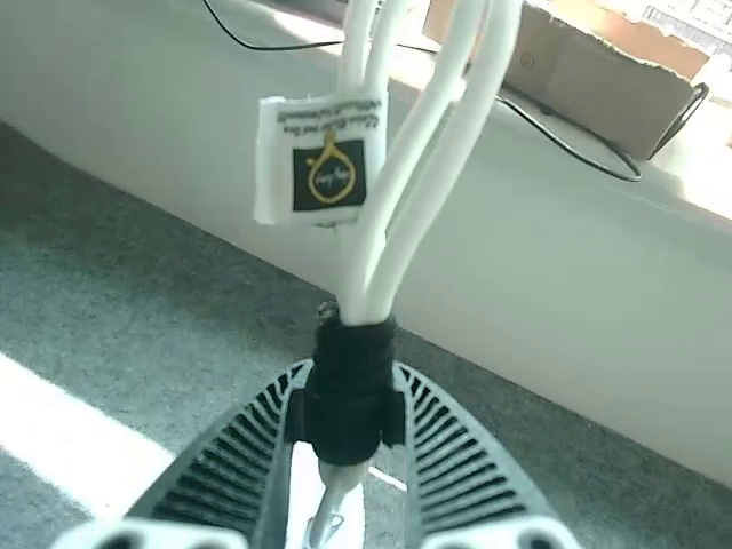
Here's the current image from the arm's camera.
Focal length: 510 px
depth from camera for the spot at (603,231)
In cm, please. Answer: approx. 39.6 cm
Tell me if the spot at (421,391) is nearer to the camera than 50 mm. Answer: no
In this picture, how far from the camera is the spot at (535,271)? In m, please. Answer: approx. 0.443 m
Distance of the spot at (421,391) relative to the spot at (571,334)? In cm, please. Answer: approx. 38.8 cm
